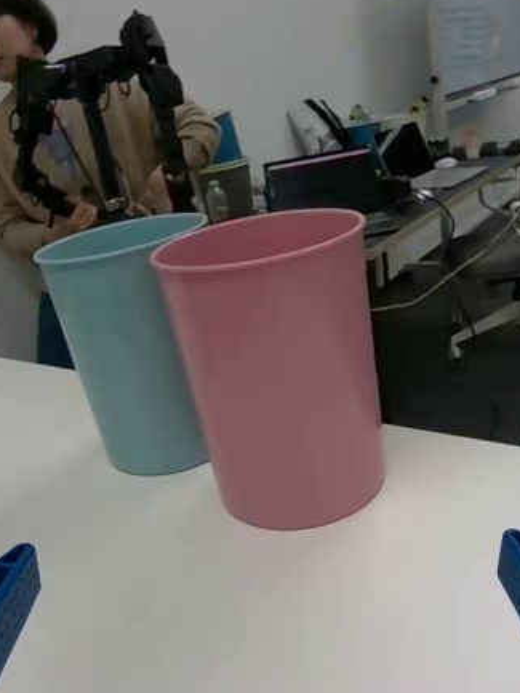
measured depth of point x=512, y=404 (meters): 2.09
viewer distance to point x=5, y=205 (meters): 1.54
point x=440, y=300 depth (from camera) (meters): 3.04
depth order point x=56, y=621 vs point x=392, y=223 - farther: point x=392, y=223
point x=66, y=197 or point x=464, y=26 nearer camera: point x=66, y=197
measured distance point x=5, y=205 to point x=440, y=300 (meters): 2.12
